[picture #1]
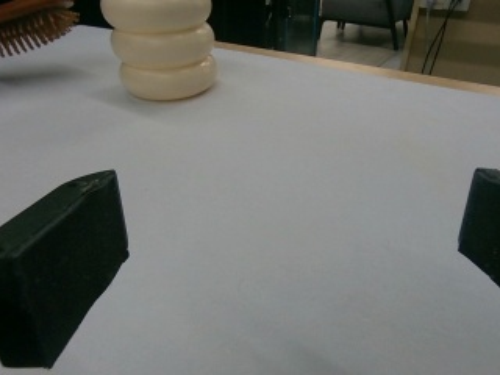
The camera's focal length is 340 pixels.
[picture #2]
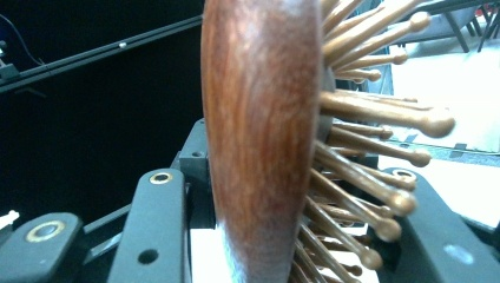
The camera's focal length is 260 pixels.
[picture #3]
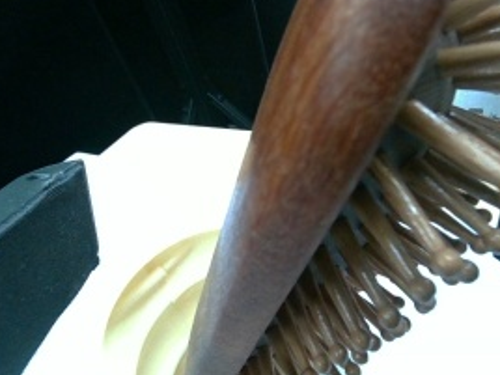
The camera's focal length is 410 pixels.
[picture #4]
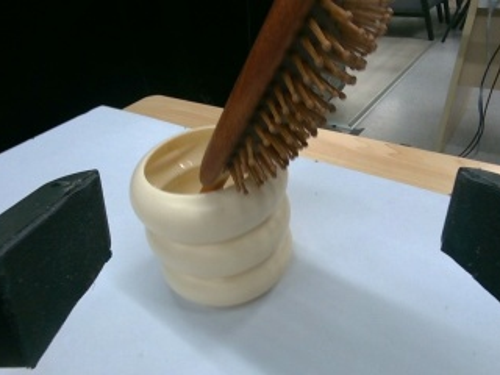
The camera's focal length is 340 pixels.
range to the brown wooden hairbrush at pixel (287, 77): 13 cm
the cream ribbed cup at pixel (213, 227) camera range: 19 cm
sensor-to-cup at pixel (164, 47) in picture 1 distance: 32 cm
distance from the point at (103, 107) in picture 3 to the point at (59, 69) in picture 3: 17 cm
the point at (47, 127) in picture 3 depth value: 114 cm
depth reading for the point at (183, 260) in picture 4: 21 cm
